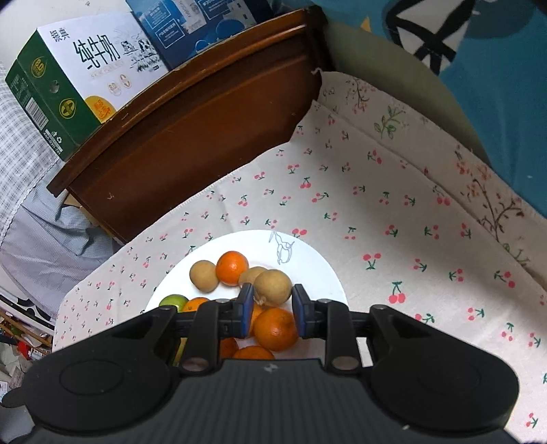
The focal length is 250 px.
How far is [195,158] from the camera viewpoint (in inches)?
13.62

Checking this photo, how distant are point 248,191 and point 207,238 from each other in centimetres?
7.6

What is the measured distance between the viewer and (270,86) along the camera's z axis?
11.33 inches

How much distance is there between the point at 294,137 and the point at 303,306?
264 mm

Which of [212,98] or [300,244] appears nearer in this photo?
[300,244]

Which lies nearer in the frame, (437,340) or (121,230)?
(437,340)

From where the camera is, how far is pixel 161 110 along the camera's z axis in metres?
0.283

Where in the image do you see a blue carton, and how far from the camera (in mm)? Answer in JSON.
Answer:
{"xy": [191, 24], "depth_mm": 366}

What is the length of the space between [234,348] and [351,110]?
9.34 inches

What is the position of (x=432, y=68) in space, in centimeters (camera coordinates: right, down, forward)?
(9.3, -9.2, 10.2)

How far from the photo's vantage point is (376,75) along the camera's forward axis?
0.183 m

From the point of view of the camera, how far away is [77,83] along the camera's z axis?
0.222 meters

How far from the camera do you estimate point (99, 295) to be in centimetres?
31.9

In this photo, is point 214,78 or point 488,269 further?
point 214,78

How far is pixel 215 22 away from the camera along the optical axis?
1.180 ft

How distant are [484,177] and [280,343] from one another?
0.162m

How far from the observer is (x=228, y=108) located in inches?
11.87

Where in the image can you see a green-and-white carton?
[68, 85]

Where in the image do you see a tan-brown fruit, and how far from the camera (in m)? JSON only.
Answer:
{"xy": [273, 287], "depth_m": 0.148}

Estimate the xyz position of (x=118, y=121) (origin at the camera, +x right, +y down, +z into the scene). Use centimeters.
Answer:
(-19.7, -14.1, 26.6)
